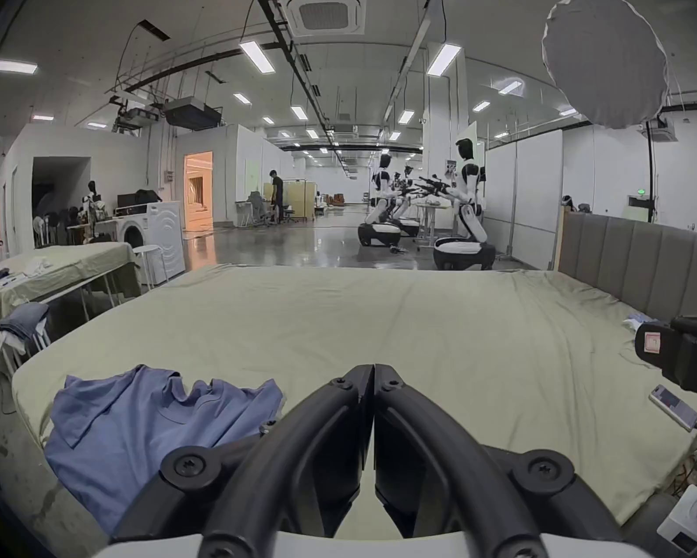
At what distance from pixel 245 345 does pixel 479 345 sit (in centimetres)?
53.8

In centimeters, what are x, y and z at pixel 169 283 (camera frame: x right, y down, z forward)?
(-78.9, 3.4, 92.2)

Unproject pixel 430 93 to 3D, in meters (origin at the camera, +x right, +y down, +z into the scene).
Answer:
(2.027, -4.783, 4.994)

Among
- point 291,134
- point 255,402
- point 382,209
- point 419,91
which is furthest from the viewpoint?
point 291,134

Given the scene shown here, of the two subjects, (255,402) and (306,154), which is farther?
(306,154)

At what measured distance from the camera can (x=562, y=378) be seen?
35.0 cm

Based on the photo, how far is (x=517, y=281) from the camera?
0.945 metres

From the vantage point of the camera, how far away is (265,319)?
66.1 centimetres

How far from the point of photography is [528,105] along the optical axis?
530.9 centimetres

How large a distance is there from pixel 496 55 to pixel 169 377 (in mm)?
8246

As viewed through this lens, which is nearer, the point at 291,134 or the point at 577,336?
the point at 577,336

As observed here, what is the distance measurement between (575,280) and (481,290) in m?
0.619

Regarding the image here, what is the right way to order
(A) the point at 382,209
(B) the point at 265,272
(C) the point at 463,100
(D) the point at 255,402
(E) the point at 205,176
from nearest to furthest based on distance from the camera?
(D) the point at 255,402 → (B) the point at 265,272 → (A) the point at 382,209 → (C) the point at 463,100 → (E) the point at 205,176

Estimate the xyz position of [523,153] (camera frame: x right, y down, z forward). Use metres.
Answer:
(2.412, -1.720, 2.574)

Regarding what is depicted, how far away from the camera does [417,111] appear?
20.816 feet

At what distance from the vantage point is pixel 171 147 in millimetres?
5802

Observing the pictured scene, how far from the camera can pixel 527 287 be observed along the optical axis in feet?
2.797

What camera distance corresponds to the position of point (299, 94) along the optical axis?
6115mm

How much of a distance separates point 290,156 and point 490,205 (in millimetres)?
6736

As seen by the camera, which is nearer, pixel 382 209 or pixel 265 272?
pixel 265 272

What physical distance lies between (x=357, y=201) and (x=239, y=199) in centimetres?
366.6

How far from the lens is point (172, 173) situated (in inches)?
242.26

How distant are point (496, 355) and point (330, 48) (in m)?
7.465
